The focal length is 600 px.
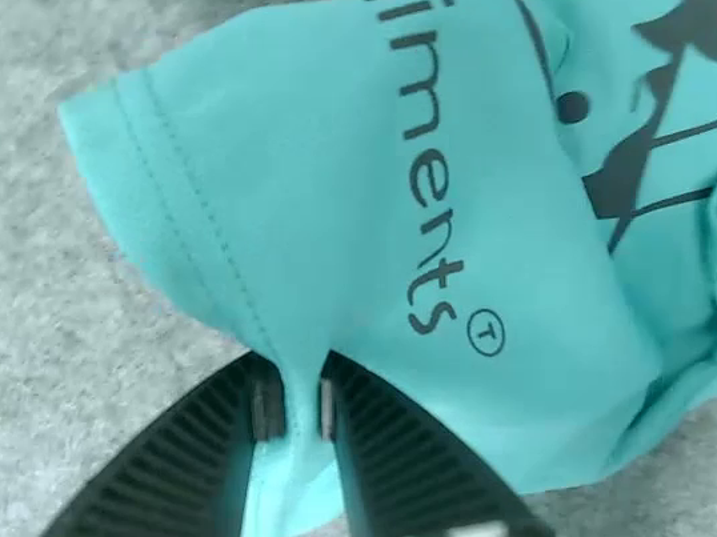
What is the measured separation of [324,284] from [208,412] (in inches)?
1.79

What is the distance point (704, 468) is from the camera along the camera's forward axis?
252 millimetres

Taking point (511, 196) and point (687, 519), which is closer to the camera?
point (511, 196)

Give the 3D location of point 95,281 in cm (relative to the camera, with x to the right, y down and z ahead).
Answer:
(-8.3, 0.4, 18.8)

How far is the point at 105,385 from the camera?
0.681 feet

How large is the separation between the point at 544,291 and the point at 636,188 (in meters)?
0.04

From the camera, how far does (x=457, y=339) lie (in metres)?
0.17

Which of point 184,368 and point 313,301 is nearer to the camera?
point 313,301

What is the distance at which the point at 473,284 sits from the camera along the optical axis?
17.3 cm

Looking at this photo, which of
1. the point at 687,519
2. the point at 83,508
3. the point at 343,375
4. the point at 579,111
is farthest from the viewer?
the point at 687,519

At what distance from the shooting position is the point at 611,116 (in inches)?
7.13

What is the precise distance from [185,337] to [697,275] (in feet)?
0.54

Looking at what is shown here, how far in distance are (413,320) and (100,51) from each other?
11.5 cm

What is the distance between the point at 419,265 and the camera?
0.16 m

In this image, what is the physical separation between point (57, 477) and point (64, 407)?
36 millimetres

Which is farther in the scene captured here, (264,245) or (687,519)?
(687,519)

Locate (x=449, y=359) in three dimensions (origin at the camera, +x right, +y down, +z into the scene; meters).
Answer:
(0.026, 0.026, 0.174)

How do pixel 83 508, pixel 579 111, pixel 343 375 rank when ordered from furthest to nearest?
pixel 579 111
pixel 343 375
pixel 83 508

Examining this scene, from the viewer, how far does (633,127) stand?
18.3 centimetres

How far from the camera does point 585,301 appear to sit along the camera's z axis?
0.18 metres

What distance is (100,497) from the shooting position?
87 mm

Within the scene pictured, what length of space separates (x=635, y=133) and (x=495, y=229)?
53 millimetres

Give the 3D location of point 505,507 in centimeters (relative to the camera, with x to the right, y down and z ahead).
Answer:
(2.0, 3.3, 8.7)
